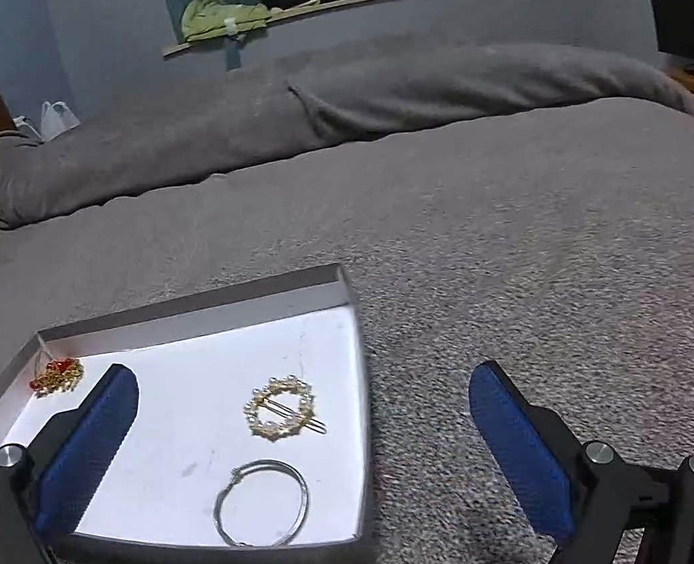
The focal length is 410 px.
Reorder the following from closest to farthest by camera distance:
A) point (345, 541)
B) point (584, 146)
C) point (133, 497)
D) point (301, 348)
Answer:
point (345, 541)
point (133, 497)
point (301, 348)
point (584, 146)

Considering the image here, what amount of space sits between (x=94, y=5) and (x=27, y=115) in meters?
0.801

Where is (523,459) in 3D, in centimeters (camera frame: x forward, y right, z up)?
(8.2, 4.1, -4.1)

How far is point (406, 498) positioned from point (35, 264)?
0.681 metres

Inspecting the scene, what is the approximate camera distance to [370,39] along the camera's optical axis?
116.9 cm

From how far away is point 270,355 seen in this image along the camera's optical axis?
26.7 cm

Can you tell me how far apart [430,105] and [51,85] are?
219.8 cm

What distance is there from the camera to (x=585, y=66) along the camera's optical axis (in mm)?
593

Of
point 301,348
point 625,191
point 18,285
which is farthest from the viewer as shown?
point 18,285

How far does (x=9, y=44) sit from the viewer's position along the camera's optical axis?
130.7 centimetres

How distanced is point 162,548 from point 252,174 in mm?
601

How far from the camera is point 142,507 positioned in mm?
178

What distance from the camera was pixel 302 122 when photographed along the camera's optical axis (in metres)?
0.673

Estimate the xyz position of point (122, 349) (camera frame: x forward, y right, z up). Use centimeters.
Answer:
(30.8, -18.8, -6.0)

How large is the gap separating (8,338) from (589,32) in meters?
2.555

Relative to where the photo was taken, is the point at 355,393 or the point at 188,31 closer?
the point at 355,393

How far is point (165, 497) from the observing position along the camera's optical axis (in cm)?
18.3

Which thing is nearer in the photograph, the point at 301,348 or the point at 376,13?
the point at 301,348

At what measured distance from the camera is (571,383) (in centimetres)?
18.8

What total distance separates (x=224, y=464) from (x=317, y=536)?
6.9 cm

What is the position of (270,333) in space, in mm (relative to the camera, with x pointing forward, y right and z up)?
(287, -53, -37)

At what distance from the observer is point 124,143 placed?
2.550ft

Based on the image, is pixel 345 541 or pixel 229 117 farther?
pixel 229 117
